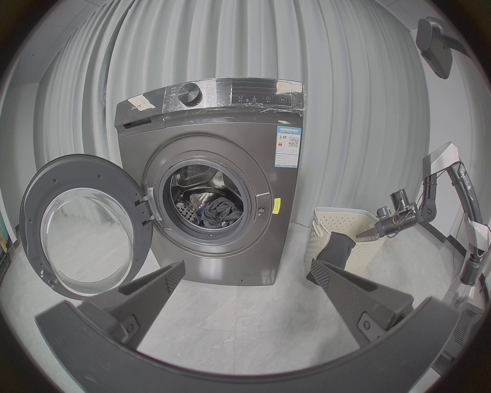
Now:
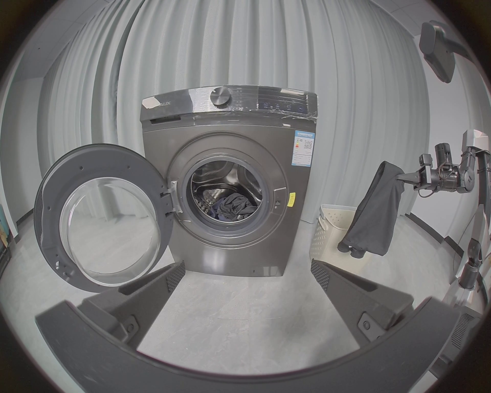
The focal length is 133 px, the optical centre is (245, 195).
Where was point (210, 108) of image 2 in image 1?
[179, 107]
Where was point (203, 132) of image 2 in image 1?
[175, 134]
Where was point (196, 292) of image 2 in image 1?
[183, 300]
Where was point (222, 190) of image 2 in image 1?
[210, 194]
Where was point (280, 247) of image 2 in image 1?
[268, 256]
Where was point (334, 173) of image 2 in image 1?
[331, 173]
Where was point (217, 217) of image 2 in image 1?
[201, 224]
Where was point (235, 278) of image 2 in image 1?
[223, 287]
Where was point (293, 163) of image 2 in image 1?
[276, 165]
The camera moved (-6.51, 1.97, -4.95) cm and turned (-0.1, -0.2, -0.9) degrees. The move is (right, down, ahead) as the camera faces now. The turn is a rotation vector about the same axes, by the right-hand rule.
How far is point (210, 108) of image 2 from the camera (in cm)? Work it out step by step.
In image 1: (179, 107)
Lens distortion: too large to triangulate
Depth ≈ 34.0 cm
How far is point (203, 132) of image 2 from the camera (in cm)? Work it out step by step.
In image 1: (175, 134)
Lens distortion: too large to triangulate
Depth ≈ 37.7 cm
